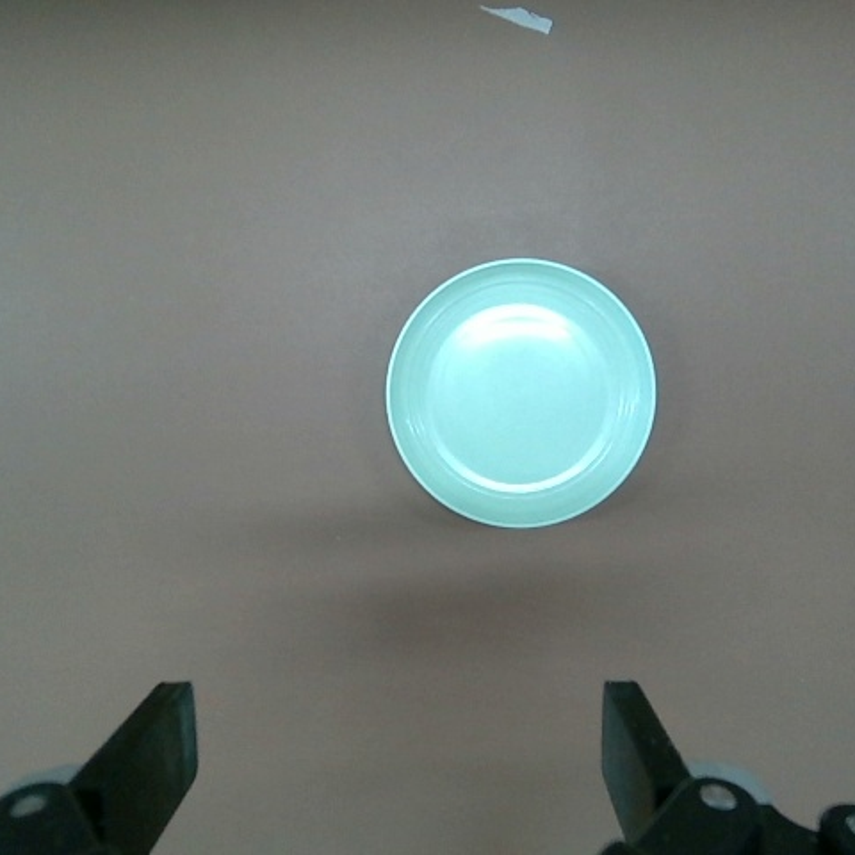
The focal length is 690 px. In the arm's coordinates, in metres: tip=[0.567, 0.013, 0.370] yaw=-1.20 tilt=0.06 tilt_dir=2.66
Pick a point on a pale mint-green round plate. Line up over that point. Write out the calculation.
Pale mint-green round plate: pixel (519, 374)
Going straight down, the gripper lands at: (453, 453)
Gap right in the picture ~ 0.051 m
Gap up in the picture ~ 0.059 m
Picture right, in the arm's axes = (cos(yaw), sin(yaw)) = (cos(-1.20), sin(-1.20)) = (0.362, -0.932)
Picture up, in the arm's axes = (-sin(yaw), cos(yaw)) = (0.932, 0.362)
Move = gap right * picture right + gap up * picture up = 0.051 * (0.362, -0.932) + 0.059 * (0.932, 0.362) = (0.073, -0.026) m
Target = tip + move = (0.567, 0.013) + (0.073, -0.026) = (0.640, -0.013) m
Distance to move = sqrt(0.073**2 + (-0.026)**2) = 0.077 m
Lined up already (within 0.02 m)? 0.077 >= 0.02, so no
